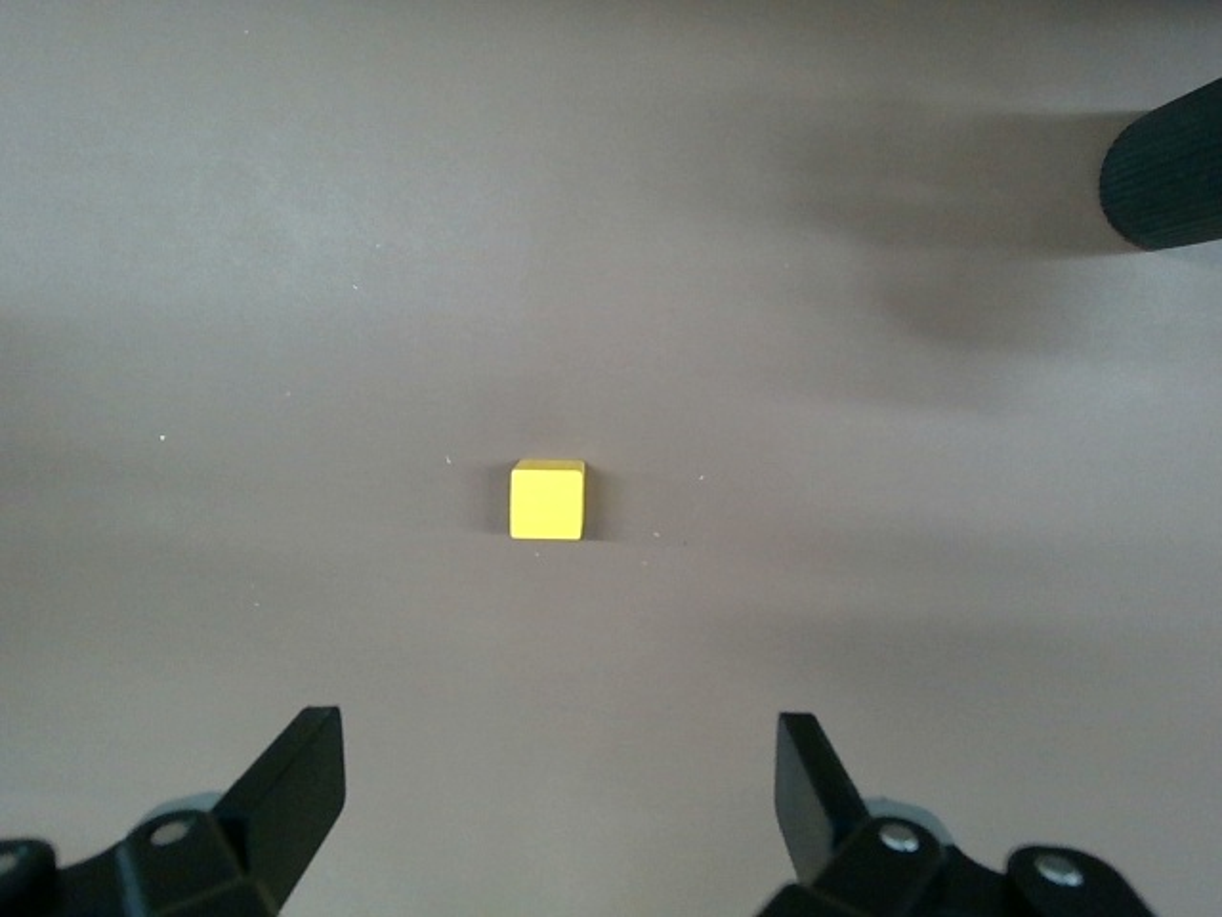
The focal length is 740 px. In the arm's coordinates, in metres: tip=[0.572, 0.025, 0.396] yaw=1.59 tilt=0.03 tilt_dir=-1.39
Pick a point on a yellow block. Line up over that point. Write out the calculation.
Yellow block: pixel (548, 497)
Going straight down, the gripper lands at: (614, 476)
Error right in the image: about -0.044 m
Error up in the image: about -0.008 m
Image right, in the arm's axes = (cos(yaw), sin(yaw)) = (cos(1.59), sin(1.59)) = (-0.019, 1.000)
Image up, in the arm's axes = (-sin(yaw), cos(yaw)) = (-1.000, -0.019)
Move = error right * image right + error up * image up = -0.044 * (-0.019, 1.000) + (-0.008) * (-1.000, -0.019) = (0.009, -0.044) m
Goal = tip + move = (0.572, 0.025) + (0.009, -0.044) = (0.581, -0.019) m
Distance to move = sqrt(0.009^2 + (-0.044)^2) = 0.045 m
Already lined up (within 0.02 m)? 0.045 >= 0.02, so no
